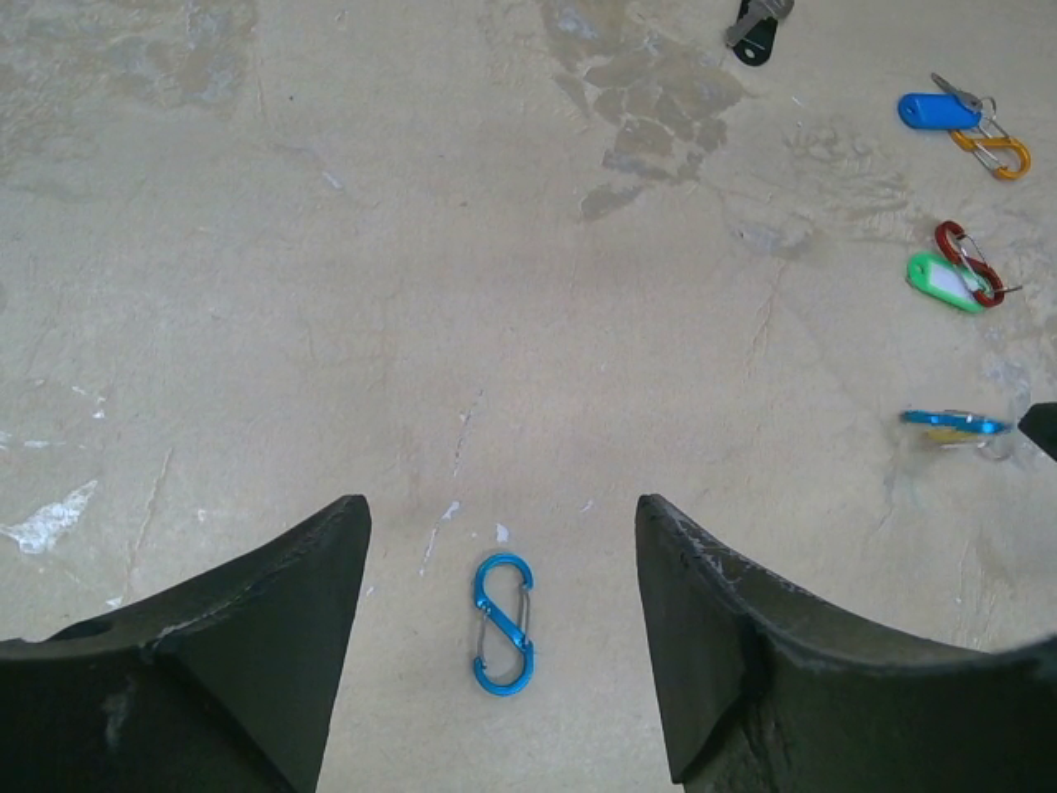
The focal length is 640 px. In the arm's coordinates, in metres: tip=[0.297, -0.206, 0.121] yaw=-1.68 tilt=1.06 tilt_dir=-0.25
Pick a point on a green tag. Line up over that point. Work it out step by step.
Green tag: at (930, 273)
Spot straight below the gripper: (446, 522)
Error right in the image: about 0.242 m
Error up in the image: about 0.124 m
Image right, in the arm's axes = (cos(yaw), sin(yaw)) = (cos(-1.68), sin(-1.68)) = (-0.109, -0.994)
Image up, in the arm's axes = (-sin(yaw), cos(yaw)) = (0.994, -0.109)
Move = error right * image right + error up * image up = 0.242 * (-0.109, -0.994) + 0.124 * (0.994, -0.109) = (0.097, -0.254) m
Goal = tip + move = (0.297, -0.206) + (0.097, -0.254) = (0.394, -0.460) m
Distance to move = sqrt(0.097^2 + (-0.254)^2) = 0.272 m
Lined up to begin with (within 0.02 m)? 0.272 >= 0.02, so no
